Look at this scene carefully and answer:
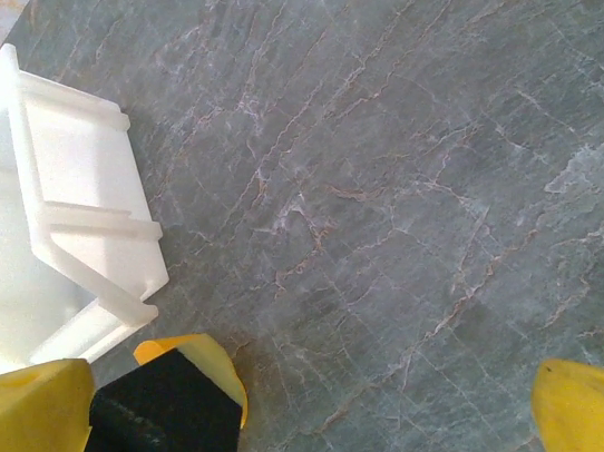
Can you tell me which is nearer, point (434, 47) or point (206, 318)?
point (434, 47)

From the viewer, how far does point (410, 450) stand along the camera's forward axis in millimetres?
176

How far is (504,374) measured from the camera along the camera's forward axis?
0.517ft

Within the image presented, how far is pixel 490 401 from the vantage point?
0.523 feet

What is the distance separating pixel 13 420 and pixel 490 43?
7.39 inches

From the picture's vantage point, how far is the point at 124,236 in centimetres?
25.4

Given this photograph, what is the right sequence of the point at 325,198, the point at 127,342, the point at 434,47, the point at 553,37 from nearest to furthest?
the point at 553,37 < the point at 434,47 < the point at 325,198 < the point at 127,342

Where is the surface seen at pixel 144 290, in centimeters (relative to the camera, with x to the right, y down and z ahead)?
(-9.1, 3.7, 25.3)

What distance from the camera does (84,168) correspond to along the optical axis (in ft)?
0.858

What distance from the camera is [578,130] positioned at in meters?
0.149

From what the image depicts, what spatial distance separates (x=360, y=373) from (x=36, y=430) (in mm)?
138

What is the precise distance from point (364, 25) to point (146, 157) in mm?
173

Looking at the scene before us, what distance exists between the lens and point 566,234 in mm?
149

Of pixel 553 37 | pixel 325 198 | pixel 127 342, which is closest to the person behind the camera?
pixel 553 37

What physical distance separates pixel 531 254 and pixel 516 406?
0.055 metres

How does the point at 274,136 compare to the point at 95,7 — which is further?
the point at 95,7

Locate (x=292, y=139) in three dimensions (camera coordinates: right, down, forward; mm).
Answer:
(-5, -45, 225)

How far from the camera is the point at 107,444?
137mm

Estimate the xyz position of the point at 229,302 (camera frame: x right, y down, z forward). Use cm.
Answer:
(-4.0, 4.2, 24.2)

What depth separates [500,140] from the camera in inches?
6.48

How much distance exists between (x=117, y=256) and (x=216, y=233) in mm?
55

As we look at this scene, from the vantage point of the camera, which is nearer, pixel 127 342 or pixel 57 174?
pixel 57 174

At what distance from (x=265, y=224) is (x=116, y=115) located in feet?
0.490
